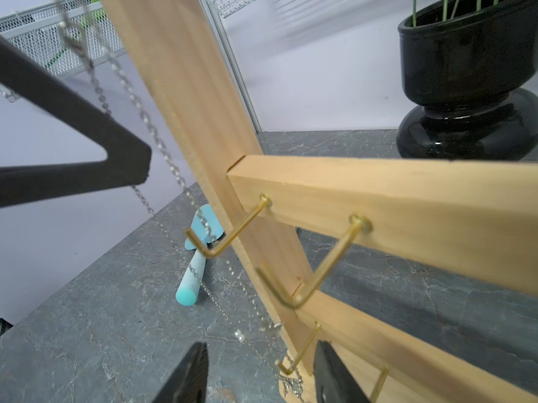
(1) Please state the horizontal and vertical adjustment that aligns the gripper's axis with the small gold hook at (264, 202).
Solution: Right 0.2cm / up 4.7cm.
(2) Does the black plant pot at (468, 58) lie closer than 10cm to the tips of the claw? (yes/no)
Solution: No.
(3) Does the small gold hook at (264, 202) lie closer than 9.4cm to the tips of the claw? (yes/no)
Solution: Yes.
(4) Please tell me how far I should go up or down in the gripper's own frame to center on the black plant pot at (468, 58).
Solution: Up 10.1cm.
